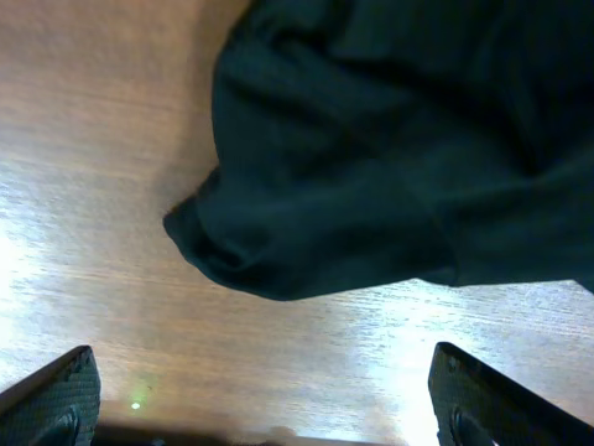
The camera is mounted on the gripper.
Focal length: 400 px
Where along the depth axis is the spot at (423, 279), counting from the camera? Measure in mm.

241 mm or so.

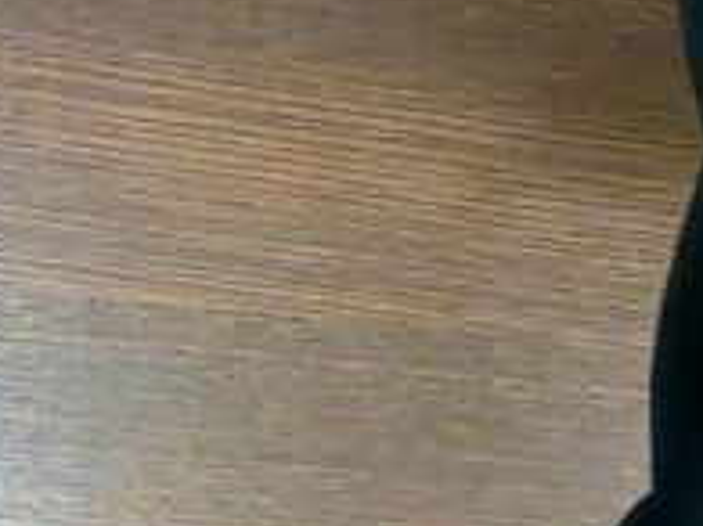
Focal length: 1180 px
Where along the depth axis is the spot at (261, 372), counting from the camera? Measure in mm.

259 mm or so.

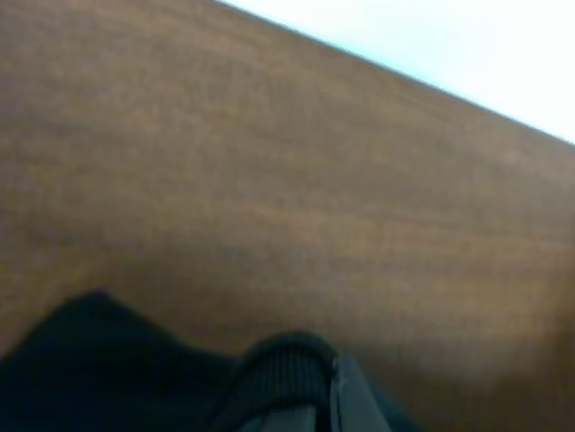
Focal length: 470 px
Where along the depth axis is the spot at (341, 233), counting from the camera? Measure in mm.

222 mm or so.

